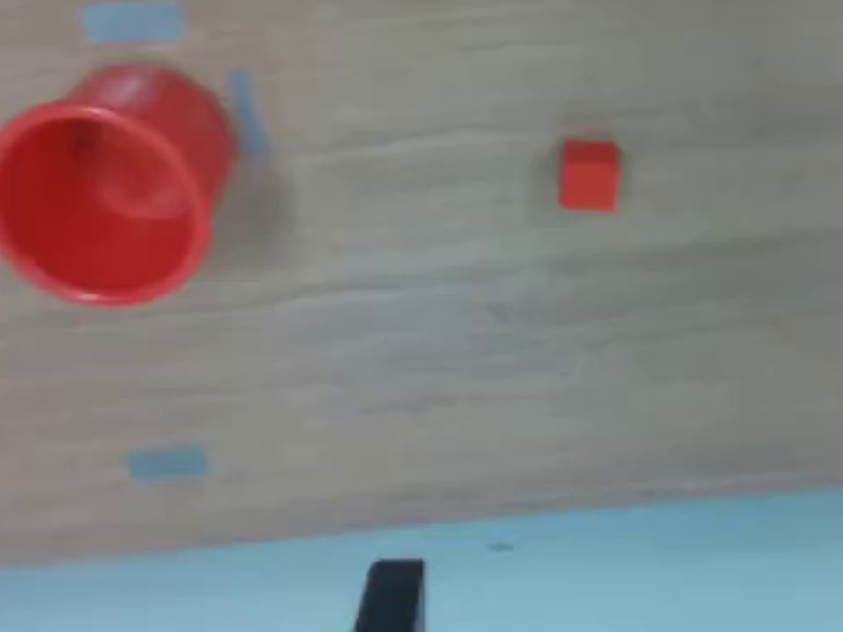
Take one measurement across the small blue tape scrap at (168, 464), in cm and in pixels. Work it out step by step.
True span ≈ 4.4 cm
Edge pixels: (129, 469), (206, 460)
Apparent span = √((206 − 129)² + (469 − 460)²) = 78 px
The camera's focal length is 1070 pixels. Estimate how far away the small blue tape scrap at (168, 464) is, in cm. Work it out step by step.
Depth = focal length × true span / apparent span = 1070 × 4.4 / 78 = 60.4 cm
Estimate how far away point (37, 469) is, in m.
0.609
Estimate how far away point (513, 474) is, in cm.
60.6
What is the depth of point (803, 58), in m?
0.487
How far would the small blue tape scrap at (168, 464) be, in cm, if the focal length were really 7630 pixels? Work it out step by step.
Depth = focal length × true span / apparent span = 7630 × 4.4 / 78 = 430.4 cm
